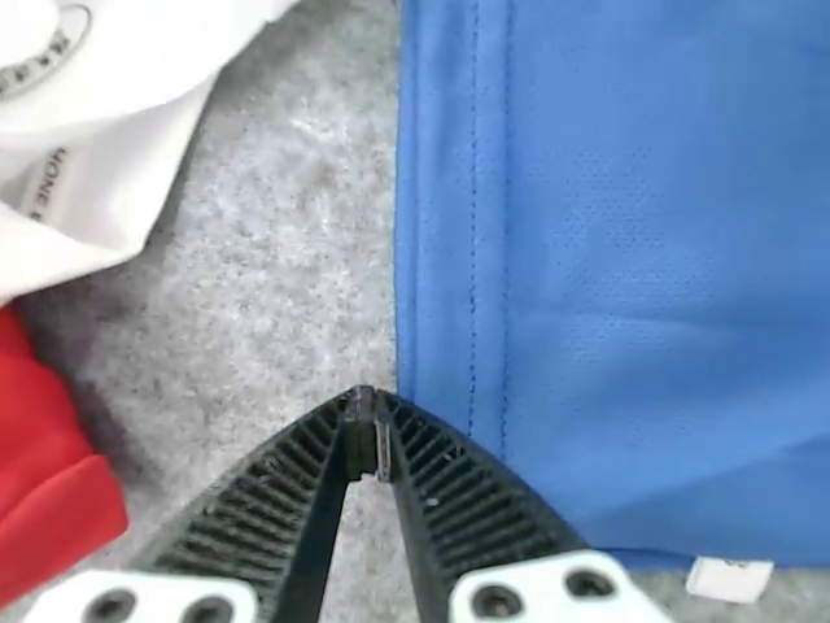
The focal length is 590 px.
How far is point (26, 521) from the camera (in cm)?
10.3
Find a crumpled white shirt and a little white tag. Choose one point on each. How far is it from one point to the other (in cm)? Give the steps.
Crumpled white shirt: at (118, 117), depth ~ 11.3 cm
Little white tag: at (726, 576), depth ~ 12.8 cm
Difference in the image plane ~ 15.6 cm
Depth difference = 12.8 - 11.3 = 1.5 cm
Distance = sqrt(difference in the image plane**2 + depth difference**2) = sqrt(15.6**2 + 1.5**2) = 15.7 cm
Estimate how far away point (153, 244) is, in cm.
13.3
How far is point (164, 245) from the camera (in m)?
0.13
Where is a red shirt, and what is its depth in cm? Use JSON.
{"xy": [46, 493], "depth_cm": 10.6}
